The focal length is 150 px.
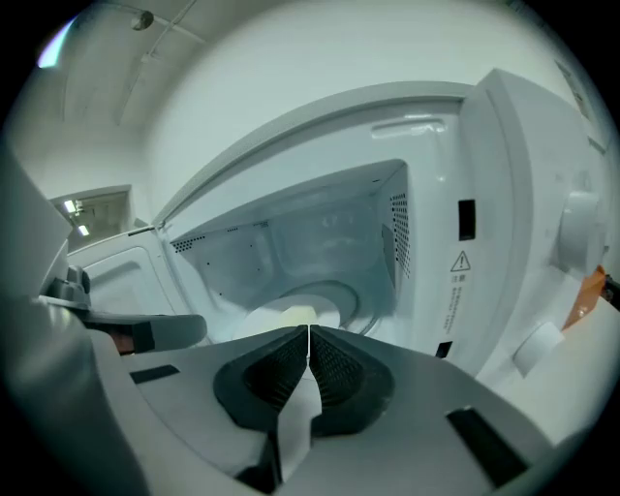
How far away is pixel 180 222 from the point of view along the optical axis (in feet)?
0.444

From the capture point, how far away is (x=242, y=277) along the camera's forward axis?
31.7 centimetres

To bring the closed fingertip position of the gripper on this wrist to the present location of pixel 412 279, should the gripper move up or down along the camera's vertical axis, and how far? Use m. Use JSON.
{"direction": "up", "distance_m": 0.034}

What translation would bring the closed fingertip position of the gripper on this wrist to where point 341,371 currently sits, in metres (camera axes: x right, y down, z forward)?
(0.024, 0.015, -0.038)

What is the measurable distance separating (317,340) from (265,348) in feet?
0.132

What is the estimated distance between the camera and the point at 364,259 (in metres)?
0.338

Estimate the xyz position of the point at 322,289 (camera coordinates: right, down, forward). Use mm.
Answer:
(25, 82, 309)

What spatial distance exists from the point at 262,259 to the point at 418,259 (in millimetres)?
364

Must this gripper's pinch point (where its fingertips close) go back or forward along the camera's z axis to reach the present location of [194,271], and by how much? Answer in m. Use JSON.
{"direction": "forward", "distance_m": 0.091}

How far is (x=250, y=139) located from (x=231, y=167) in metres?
0.027

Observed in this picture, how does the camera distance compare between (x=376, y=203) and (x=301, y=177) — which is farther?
(x=376, y=203)

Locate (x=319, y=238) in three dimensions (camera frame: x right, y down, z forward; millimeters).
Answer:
(22, -31, 371)

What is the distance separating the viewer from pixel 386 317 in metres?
0.184

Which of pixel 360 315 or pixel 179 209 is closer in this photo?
pixel 179 209

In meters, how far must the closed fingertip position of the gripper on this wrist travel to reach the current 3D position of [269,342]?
0.035

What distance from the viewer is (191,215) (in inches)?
4.89

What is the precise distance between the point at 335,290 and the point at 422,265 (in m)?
0.232

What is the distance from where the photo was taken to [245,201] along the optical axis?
0.097 meters

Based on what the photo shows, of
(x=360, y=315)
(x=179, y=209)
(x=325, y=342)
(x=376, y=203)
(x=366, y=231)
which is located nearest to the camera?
(x=325, y=342)

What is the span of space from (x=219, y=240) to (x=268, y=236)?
6.06 inches

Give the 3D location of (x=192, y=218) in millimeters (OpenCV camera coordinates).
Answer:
(-121, -34, 125)

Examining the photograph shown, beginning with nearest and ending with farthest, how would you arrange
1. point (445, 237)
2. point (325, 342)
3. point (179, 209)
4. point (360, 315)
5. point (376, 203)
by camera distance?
1. point (445, 237)
2. point (325, 342)
3. point (179, 209)
4. point (360, 315)
5. point (376, 203)

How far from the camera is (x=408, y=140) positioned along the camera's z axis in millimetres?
55

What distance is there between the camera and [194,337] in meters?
0.099

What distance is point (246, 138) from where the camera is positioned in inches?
3.01

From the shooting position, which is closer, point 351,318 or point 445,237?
point 445,237

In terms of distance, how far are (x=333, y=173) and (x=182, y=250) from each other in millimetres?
238
